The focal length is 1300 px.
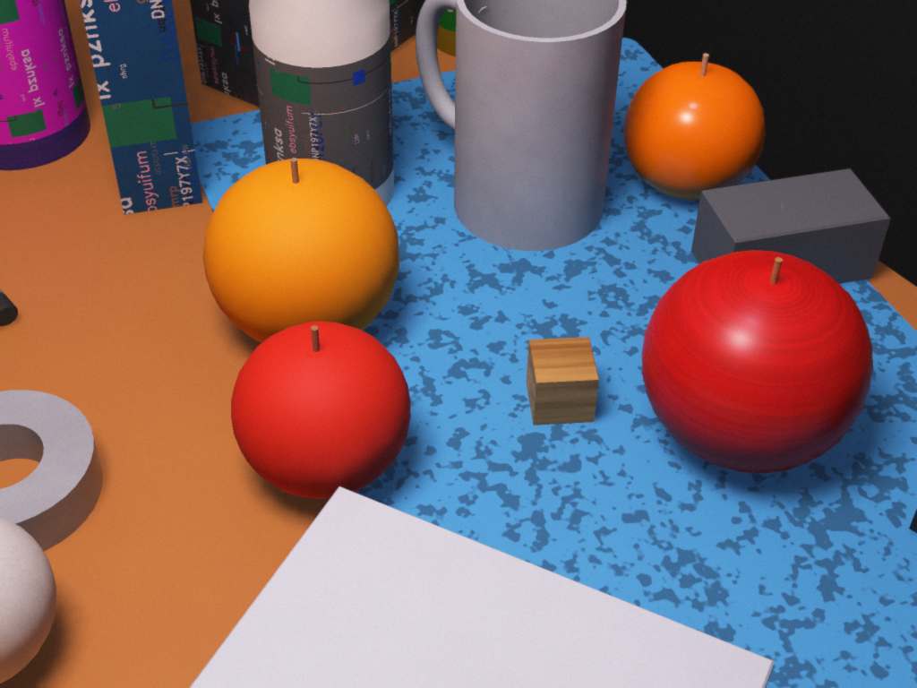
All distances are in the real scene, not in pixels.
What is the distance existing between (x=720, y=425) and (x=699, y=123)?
6.92 inches

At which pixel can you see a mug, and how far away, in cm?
(527,114), 53.5 cm

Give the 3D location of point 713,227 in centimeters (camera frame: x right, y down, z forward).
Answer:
(10.9, -5.0, 55.5)

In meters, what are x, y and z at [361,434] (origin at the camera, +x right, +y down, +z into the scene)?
(-0.033, 0.031, 0.442)

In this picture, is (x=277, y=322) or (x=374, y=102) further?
(x=374, y=102)

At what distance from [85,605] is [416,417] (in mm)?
142

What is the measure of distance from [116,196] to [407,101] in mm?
158

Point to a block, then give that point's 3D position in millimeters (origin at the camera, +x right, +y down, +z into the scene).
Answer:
(796, 222), at (142, -51, 544)

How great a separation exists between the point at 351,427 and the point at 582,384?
9.9 centimetres

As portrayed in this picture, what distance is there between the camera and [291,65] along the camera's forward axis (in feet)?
1.765

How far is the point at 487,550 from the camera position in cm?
42.8

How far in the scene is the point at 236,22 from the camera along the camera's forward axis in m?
0.637

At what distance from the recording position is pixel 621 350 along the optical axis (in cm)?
53.7

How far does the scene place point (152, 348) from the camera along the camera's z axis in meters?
0.536

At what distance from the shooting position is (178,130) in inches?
22.76

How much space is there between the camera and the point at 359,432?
442 millimetres

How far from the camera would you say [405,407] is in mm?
460

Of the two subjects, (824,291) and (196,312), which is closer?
(824,291)

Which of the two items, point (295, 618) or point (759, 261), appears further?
point (759, 261)
